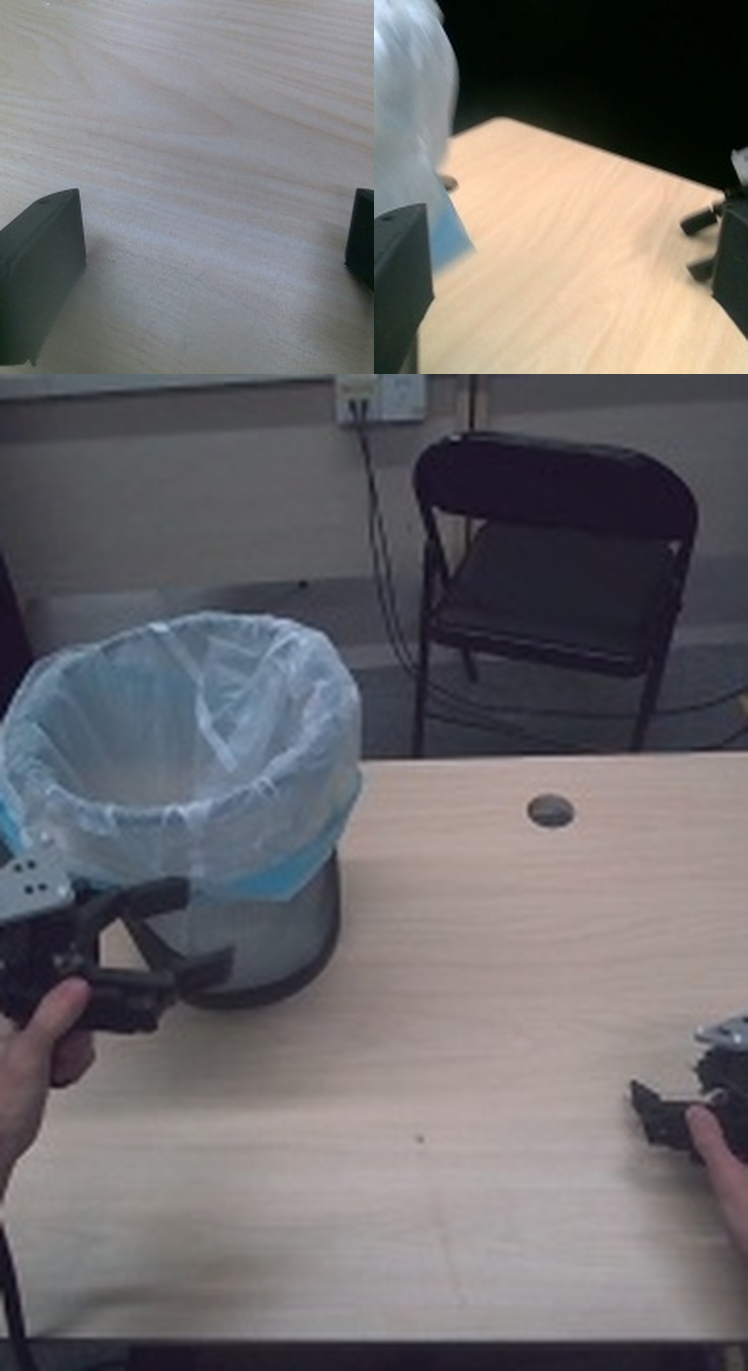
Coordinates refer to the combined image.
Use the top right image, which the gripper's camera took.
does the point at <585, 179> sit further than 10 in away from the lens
yes

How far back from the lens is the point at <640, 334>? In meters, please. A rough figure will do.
0.38 m

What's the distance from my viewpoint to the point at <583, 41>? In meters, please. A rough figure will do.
1.06 m

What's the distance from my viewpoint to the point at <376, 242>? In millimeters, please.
77 mm

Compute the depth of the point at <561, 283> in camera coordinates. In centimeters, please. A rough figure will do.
42 cm

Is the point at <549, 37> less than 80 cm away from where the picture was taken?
no

